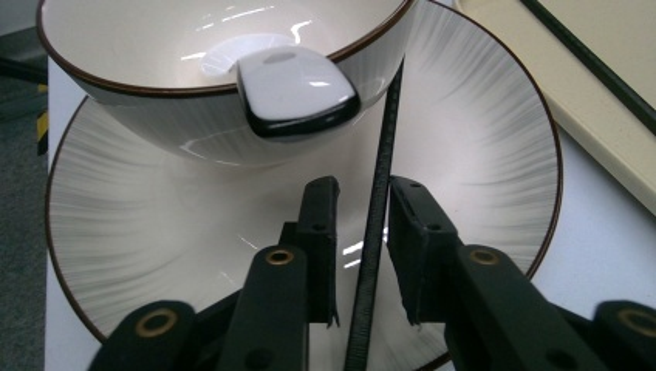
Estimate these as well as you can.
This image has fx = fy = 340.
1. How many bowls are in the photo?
One bowl
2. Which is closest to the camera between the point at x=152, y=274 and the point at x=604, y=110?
The point at x=152, y=274
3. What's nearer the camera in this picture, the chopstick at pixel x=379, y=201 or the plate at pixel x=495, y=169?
The chopstick
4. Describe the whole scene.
A pale bowl with a brown rim sits on a matching plate on a white surface, with a white and black handle sticking out over the bowl's edge. Two dark gripper fingers are on either side of a thin black stick above the plate. A beige tray with a dark strip or stick is in the upper right, and a grey floor shows at the left.
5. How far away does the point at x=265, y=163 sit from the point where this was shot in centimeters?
Roughly 10.8 cm
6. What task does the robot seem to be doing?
It seems to be picking up or placing a thin black stick, like a chopstick, at a plate with a bowl on it.
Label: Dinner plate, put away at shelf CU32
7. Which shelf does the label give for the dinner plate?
The label says shelf CU32.
